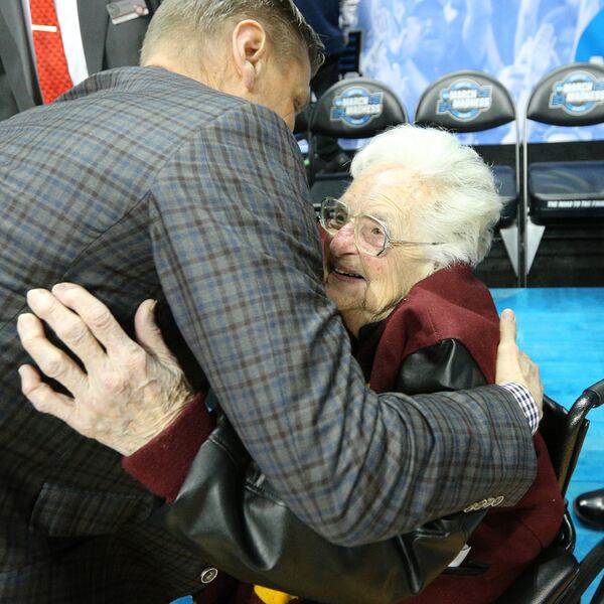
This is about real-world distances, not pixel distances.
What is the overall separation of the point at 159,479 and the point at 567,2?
5.08m

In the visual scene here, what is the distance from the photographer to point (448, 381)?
1148mm

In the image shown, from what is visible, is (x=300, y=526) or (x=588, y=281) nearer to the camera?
(x=300, y=526)

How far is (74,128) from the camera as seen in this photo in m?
0.93

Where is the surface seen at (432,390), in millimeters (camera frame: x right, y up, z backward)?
(224, -151, -1172)

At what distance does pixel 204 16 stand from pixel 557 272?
367 centimetres

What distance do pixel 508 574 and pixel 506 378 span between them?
430 millimetres

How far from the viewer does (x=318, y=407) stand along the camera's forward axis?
2.69 ft

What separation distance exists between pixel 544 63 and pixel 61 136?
495 centimetres

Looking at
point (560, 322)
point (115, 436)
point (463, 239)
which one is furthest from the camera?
point (560, 322)

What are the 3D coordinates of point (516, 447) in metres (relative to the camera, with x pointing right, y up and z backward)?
(0.32, -0.22, -1.03)

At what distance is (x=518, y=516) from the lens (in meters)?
1.29

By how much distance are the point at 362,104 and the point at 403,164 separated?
120 inches

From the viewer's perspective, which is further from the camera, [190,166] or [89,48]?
[89,48]

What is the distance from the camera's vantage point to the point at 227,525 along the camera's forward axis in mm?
950

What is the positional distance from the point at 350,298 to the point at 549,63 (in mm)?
4328

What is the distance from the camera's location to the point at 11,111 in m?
3.68

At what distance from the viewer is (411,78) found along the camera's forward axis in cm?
540

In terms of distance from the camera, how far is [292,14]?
1278mm

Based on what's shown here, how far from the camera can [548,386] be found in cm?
273

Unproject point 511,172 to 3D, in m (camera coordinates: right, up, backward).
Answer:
(1.34, 0.83, -4.35)

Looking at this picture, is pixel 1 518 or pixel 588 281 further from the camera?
pixel 588 281

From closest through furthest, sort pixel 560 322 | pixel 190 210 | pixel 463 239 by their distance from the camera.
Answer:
pixel 190 210, pixel 463 239, pixel 560 322
